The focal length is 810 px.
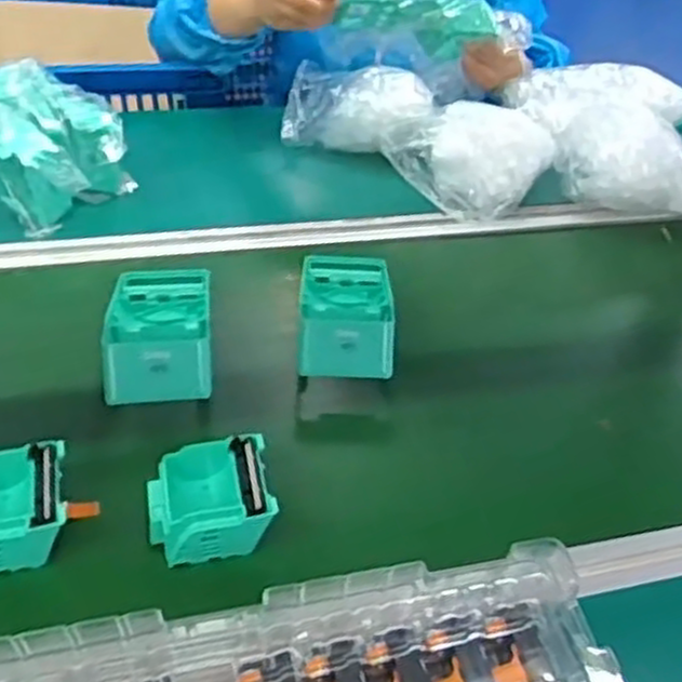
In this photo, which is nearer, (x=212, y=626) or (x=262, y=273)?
(x=212, y=626)

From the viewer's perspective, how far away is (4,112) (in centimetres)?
85.5

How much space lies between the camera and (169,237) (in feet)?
2.76

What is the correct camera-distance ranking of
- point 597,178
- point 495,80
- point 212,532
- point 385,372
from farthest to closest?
1. point 495,80
2. point 597,178
3. point 385,372
4. point 212,532

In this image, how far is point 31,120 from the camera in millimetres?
858

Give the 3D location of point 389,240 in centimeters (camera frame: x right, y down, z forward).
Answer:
(5.6, -11.3, 90.3)

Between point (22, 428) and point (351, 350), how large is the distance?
259 millimetres

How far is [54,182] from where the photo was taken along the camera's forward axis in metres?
0.83

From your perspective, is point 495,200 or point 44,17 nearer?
point 495,200

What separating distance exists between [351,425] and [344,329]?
8.0 cm

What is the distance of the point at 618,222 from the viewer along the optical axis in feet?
3.23

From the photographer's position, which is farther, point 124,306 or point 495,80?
point 495,80

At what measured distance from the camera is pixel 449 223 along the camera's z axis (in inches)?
35.77

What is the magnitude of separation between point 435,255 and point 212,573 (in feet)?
1.60

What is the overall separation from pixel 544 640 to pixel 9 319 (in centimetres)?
54.3

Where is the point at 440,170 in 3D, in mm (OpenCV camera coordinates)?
(115, -196, 918)

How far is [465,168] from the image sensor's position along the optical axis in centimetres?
90.3

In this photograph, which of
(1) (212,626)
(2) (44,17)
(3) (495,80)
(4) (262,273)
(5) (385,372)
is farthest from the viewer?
(2) (44,17)

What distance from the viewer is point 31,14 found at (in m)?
1.40

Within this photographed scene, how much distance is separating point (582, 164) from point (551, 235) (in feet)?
0.30

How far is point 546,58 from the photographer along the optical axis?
1.19 m

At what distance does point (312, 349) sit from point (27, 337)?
0.821 feet

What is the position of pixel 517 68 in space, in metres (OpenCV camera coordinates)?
(0.236, -0.363, 1.062)
